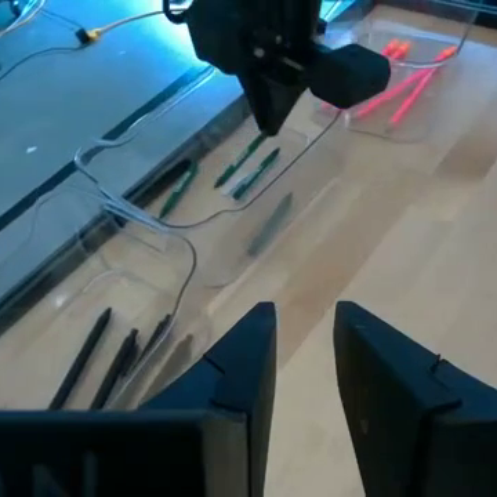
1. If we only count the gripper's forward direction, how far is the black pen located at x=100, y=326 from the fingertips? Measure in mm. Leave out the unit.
273
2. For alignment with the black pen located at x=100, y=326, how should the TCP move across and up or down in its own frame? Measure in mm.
left 163, then down 152
